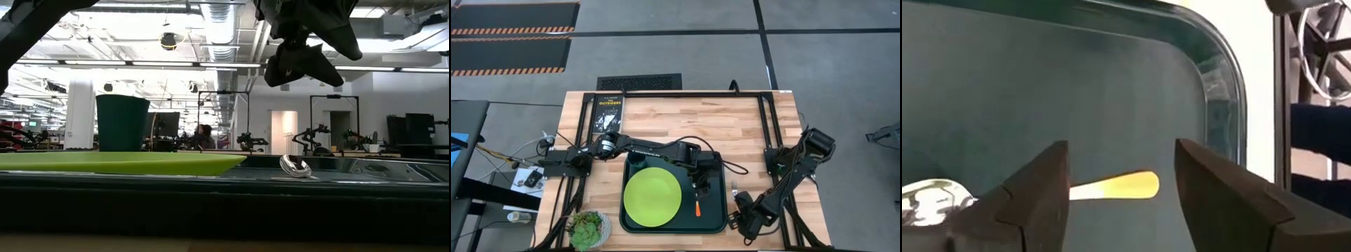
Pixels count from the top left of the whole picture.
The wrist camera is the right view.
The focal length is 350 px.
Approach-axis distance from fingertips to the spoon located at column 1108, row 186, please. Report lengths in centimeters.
9.8

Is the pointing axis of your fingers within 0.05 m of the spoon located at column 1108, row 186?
No

